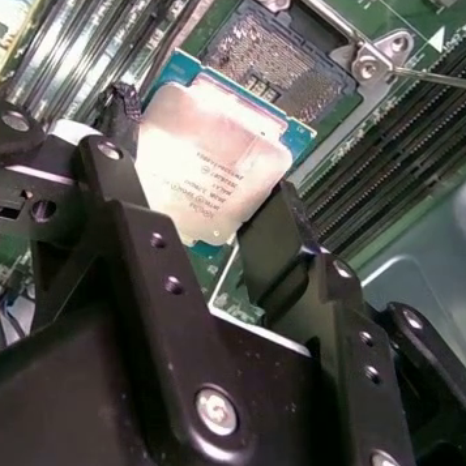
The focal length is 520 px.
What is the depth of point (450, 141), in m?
0.20
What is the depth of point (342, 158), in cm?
20.2
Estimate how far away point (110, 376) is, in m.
0.07
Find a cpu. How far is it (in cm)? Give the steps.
Pixel: (218, 150)
Opposite edges: (140, 119), (265, 196)
Span in pixels = √((265 − 140)² + (196 − 119)²) = 147 px
True span ≈ 4.2 cm
Distance = focal length × true span ÷ span in pixels = 520 × 4.2 ÷ 147 = 14.9 cm
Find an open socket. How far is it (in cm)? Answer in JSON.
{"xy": [289, 56], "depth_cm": 18.1}
